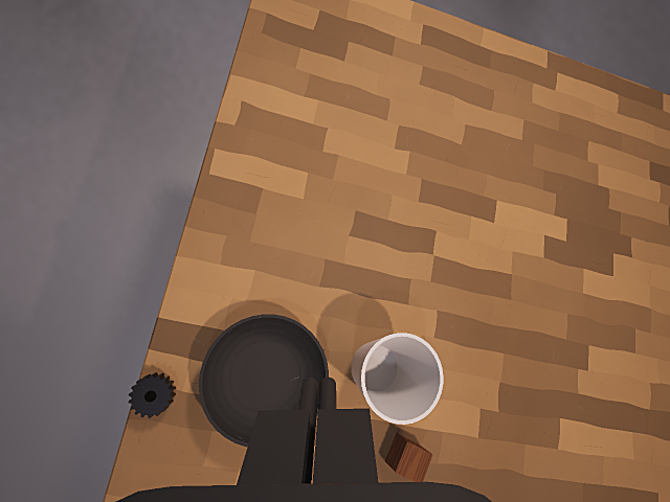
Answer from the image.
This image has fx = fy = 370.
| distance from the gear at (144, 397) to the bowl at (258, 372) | 9.8 centimetres |
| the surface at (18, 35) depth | 113.3 centimetres |
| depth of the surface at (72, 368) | 99.6 centimetres |
